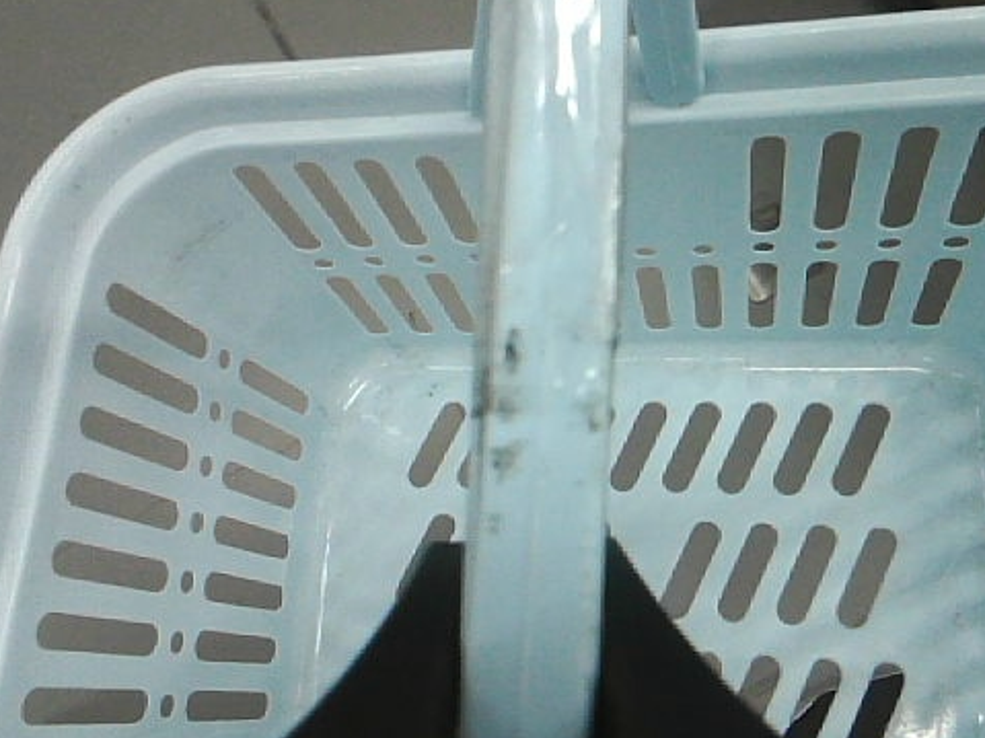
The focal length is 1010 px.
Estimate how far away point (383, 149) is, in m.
0.254
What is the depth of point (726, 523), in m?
0.326
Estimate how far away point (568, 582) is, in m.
0.089
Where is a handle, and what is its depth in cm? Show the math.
Pixel: (550, 214)
Opposite edges: (474, 396), (610, 400)
Size in pixels = √((610 − 474)² + (400 − 396)²) = 136 px
Physical size ≈ 1.3 cm
Distance = focal length × physical size / size in pixels = 1010 × 1.3 / 136 = 9.7 cm
